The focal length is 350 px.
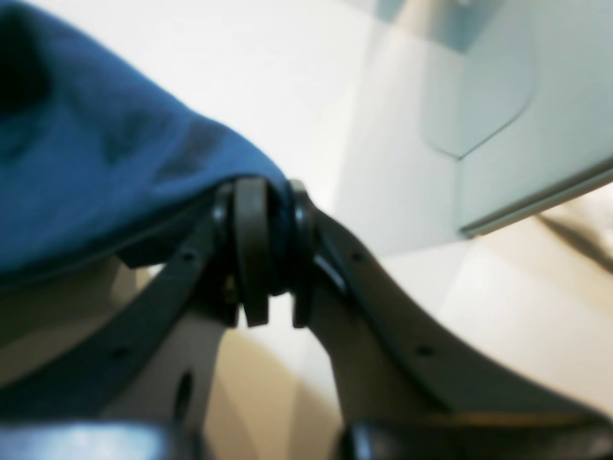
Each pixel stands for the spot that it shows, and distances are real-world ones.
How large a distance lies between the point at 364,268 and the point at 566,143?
32.5 centimetres

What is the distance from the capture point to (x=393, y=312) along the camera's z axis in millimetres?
68

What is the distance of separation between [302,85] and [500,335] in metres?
0.35

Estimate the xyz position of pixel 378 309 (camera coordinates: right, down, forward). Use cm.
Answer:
(1.3, 1.5, 6.8)

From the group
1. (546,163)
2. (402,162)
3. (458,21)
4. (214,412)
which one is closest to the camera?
(214,412)

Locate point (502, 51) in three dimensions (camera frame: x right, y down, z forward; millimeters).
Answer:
(234, -214, 440)

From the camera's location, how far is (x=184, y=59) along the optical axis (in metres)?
0.36

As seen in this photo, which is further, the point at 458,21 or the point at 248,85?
the point at 458,21

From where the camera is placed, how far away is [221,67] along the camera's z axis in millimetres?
374

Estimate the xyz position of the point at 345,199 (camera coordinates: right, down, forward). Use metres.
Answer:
(0.040, -0.032, 0.373)

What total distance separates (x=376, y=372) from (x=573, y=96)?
37.1 cm

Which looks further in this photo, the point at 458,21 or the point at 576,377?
the point at 458,21

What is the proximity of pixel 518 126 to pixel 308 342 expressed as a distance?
304 mm

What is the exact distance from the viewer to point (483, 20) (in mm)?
501

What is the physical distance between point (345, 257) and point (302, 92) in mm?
359

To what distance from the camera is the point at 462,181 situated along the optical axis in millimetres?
438

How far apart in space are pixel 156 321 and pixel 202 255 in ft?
0.08

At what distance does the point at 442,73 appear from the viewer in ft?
1.65

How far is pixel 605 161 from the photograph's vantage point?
28.2cm

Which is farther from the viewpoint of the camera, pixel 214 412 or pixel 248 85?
pixel 248 85

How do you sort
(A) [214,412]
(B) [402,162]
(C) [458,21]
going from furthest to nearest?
1. (C) [458,21]
2. (B) [402,162]
3. (A) [214,412]

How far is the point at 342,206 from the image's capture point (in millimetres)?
369

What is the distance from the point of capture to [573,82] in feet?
1.09
